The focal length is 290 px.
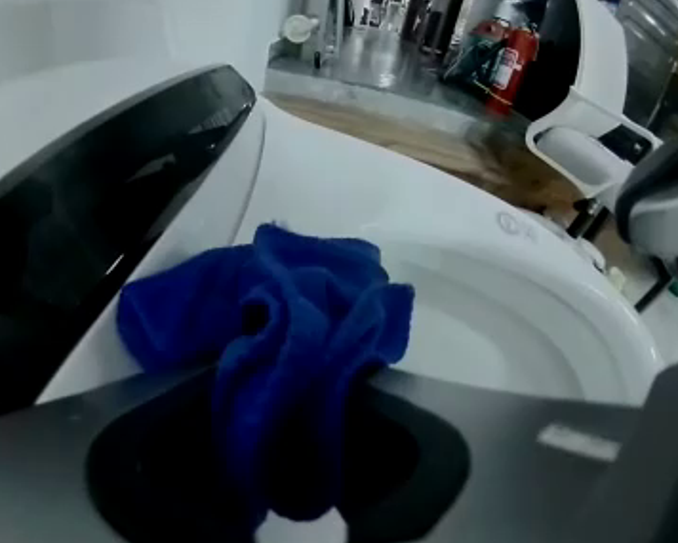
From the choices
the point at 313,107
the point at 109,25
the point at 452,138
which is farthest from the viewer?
the point at 452,138

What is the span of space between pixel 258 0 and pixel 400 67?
115.5cm

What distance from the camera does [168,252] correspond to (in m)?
0.095

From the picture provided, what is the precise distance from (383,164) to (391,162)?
10 millimetres

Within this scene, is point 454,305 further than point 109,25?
Yes

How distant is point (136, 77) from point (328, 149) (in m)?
0.171

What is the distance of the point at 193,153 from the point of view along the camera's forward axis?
0.115 metres

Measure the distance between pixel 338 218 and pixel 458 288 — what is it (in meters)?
0.184

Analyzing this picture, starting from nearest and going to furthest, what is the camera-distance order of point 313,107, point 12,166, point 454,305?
1. point 12,166
2. point 454,305
3. point 313,107

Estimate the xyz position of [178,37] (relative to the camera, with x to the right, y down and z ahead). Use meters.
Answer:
(-0.129, -0.199, 0.167)

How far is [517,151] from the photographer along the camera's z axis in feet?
3.431

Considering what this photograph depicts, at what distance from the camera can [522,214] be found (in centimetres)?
29.4

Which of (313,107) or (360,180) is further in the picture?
(313,107)

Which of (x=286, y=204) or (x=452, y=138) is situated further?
(x=452, y=138)

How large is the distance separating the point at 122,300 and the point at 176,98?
0.110 m

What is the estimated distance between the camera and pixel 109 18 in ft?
0.328

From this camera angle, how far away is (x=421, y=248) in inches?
10.37

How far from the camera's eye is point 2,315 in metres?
0.042

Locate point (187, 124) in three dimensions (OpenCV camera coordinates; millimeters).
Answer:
(-73, -72, 116)

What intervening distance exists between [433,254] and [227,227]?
19.6 centimetres

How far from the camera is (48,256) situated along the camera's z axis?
0.181ft

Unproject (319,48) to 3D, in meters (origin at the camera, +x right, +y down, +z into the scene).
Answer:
(-0.038, -0.954, 1.023)

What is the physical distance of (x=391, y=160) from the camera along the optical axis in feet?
0.897
